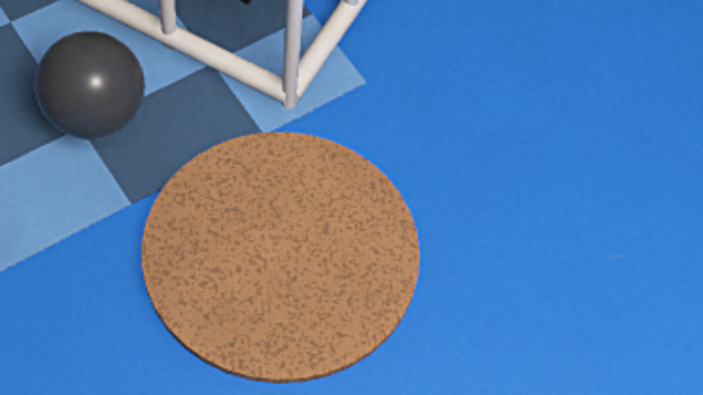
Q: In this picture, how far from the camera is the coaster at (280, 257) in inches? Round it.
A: 18 inches.
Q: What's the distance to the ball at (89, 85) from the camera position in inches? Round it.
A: 18 inches.
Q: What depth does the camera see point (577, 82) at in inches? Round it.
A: 20 inches.
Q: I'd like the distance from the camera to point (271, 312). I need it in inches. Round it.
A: 17 inches.
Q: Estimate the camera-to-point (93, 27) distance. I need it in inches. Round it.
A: 20 inches.
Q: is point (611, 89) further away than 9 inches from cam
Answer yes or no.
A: Yes.
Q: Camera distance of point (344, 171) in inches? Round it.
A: 19 inches.
